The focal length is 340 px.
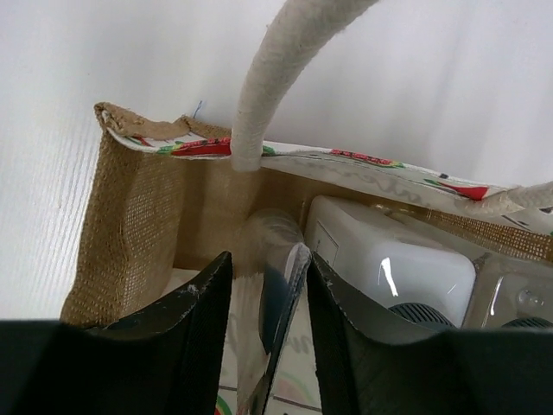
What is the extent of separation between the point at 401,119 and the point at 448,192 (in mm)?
144

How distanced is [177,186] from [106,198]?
78 millimetres

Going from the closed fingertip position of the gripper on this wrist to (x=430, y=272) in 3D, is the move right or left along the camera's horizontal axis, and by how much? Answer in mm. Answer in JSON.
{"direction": "right", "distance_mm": 61}

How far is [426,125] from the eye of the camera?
0.27 m

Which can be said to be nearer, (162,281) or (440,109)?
(162,281)

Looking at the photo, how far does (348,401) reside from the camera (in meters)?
0.07

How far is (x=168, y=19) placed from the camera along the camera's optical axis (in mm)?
254

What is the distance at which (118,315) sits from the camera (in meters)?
0.17

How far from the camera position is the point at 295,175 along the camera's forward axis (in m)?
0.27

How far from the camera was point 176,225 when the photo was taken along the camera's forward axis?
0.730 feet

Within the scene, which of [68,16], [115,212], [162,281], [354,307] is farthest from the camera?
[68,16]

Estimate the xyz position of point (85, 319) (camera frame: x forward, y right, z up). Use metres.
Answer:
(0.149, -0.085, -0.048)

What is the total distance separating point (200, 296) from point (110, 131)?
6.6 centimetres

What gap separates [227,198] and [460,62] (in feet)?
0.71

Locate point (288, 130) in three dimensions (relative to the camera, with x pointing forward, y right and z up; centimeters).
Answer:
(27.0, 0.9, 6.3)

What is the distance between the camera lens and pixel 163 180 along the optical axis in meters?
0.18

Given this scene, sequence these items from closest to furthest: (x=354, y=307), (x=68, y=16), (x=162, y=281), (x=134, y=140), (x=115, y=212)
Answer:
(x=354, y=307), (x=134, y=140), (x=115, y=212), (x=162, y=281), (x=68, y=16)

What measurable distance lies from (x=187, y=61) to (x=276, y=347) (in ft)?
0.74

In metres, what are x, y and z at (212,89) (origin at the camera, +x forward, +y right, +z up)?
(0.263, -0.050, 0.094)

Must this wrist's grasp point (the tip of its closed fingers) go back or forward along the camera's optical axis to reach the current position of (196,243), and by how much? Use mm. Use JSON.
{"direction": "forward", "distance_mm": 131}

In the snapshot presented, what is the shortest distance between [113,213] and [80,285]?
0.03m

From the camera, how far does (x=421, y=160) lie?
0.912ft

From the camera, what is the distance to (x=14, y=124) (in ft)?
0.86

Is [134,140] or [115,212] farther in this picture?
[115,212]

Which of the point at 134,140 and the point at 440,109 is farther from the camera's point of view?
the point at 440,109

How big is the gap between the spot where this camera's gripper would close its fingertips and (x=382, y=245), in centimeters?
4.9

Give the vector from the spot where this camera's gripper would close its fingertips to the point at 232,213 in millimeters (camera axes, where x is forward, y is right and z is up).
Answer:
(128, -32, 18)
